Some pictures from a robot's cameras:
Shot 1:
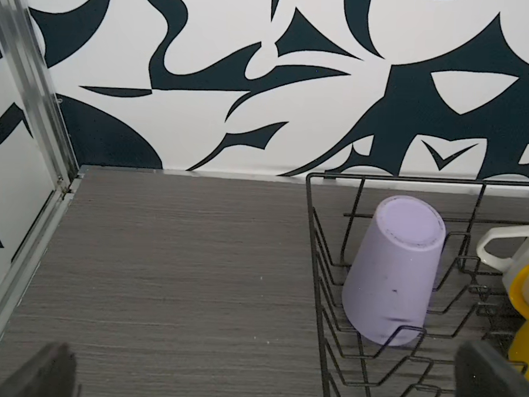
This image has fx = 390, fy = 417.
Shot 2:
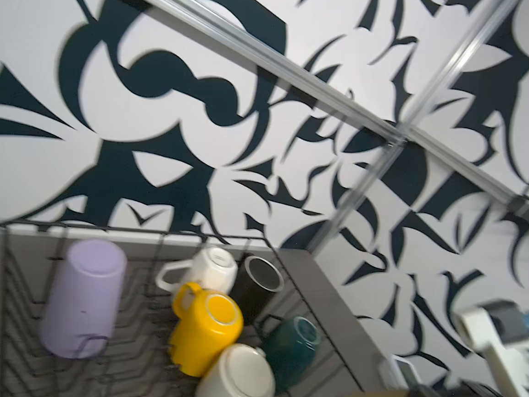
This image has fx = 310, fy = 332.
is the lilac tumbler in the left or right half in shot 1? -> right
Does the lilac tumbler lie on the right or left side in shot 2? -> left
